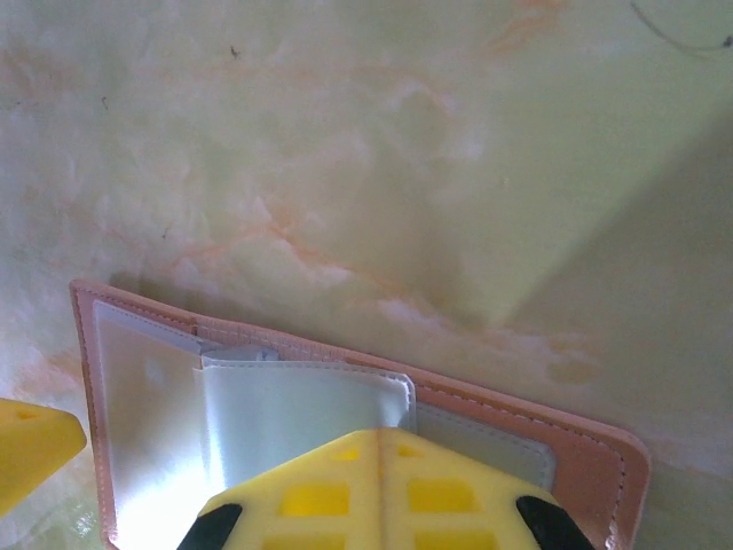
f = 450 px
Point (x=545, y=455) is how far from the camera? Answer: 8.1 cm
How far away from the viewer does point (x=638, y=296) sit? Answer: 7.0 cm
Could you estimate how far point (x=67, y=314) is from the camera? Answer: 16.1 cm
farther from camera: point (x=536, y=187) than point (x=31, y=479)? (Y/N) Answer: N
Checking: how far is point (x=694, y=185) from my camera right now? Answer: 6.4 cm
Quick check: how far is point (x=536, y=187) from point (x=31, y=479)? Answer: 17.3 cm
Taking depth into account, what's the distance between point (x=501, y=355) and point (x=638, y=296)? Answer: 2.5 cm
